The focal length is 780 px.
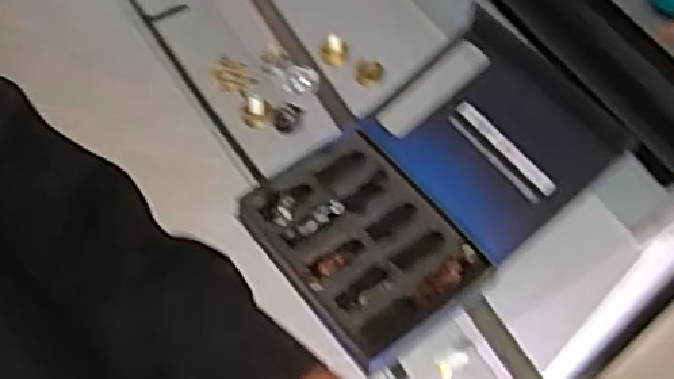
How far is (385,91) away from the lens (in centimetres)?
96.0

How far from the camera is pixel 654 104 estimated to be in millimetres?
925

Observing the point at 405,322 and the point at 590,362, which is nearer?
the point at 405,322

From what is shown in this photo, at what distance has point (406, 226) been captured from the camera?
87.7 cm

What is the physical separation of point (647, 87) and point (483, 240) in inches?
11.45

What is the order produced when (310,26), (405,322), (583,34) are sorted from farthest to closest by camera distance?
1. (310,26)
2. (583,34)
3. (405,322)

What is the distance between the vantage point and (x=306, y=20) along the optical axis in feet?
4.303

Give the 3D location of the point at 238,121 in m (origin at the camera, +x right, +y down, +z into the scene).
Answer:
(-0.125, -0.087, 0.985)

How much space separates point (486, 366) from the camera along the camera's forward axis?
59.70 inches

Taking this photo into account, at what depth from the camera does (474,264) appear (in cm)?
84.7

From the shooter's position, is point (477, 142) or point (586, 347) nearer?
point (477, 142)

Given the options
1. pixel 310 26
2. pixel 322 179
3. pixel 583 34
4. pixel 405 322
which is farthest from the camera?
pixel 310 26

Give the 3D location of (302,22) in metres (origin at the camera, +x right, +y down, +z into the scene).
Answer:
(-0.059, -0.285, 1.323)

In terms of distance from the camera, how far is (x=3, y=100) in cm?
41.8

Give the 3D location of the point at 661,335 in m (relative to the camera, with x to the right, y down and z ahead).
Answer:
(0.539, 0.242, 1.306)

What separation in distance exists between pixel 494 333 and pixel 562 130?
0.235 meters

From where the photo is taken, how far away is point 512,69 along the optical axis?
90.6cm

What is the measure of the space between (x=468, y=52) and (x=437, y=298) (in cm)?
29.7

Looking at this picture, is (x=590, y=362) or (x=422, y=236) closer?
(x=422, y=236)

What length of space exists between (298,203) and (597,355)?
2.492 ft

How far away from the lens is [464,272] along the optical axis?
847 millimetres

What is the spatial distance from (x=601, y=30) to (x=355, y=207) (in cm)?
40.1

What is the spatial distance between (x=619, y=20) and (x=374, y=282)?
481mm
